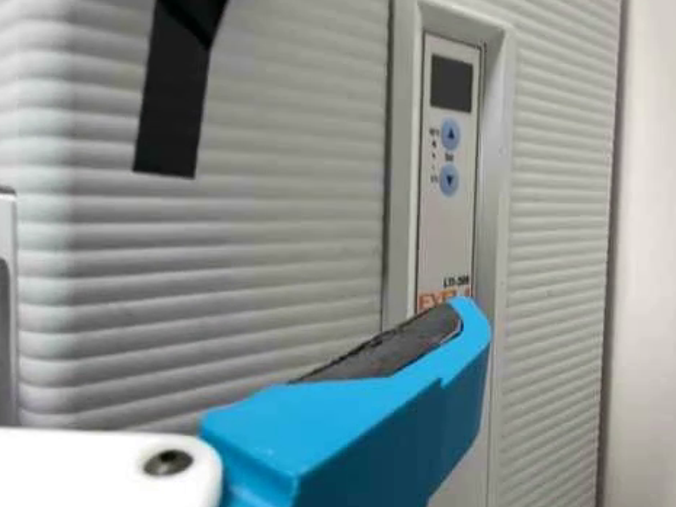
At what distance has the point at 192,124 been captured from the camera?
0.175m

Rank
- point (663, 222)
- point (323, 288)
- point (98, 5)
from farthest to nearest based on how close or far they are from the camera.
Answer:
1. point (663, 222)
2. point (323, 288)
3. point (98, 5)

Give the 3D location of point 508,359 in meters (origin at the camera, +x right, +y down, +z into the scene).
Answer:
(0.068, 0.042, 0.259)

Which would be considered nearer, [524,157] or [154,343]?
[154,343]

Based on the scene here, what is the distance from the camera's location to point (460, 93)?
0.234 metres

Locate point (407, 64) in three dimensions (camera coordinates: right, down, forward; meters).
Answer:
(0.023, -0.063, 0.217)

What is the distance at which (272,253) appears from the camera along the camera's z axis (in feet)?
0.635

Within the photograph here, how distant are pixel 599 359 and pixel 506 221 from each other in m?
0.095

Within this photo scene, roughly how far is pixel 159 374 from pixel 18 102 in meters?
0.075

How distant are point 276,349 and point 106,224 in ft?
0.204

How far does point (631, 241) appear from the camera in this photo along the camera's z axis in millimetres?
301

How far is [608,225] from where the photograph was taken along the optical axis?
0.294m

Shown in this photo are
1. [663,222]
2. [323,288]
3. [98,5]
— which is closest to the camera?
[98,5]

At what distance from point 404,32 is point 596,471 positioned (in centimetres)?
23.0

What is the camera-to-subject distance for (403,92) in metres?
0.217

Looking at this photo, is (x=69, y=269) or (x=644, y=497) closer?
(x=69, y=269)

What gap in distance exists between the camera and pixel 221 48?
0.178m

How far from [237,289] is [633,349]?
0.672 ft

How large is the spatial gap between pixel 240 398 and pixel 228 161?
0.068 m

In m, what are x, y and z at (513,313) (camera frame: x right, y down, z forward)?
(0.070, 0.024, 0.259)

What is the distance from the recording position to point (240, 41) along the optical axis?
0.181 m

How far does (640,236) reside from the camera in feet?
0.980
